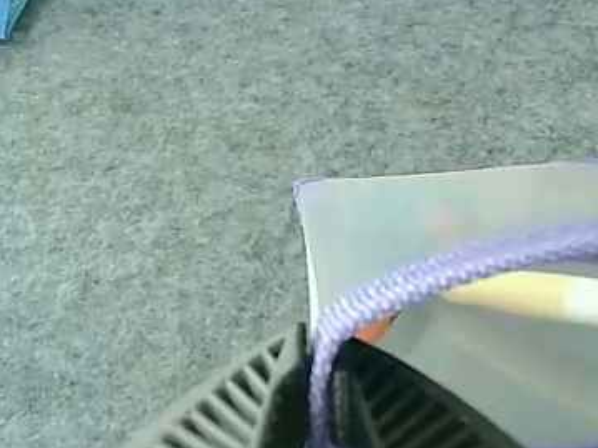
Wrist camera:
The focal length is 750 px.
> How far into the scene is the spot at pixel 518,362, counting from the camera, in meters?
Approx. 0.244m.
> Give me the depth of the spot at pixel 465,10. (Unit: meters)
Approx. 0.375m.
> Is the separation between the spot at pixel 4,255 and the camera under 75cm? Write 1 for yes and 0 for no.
1
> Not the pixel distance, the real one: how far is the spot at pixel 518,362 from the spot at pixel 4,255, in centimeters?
Approx. 22.4cm.
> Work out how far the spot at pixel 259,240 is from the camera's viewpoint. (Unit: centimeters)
Approx. 32.3cm.
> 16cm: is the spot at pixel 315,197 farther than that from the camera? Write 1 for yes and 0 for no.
1
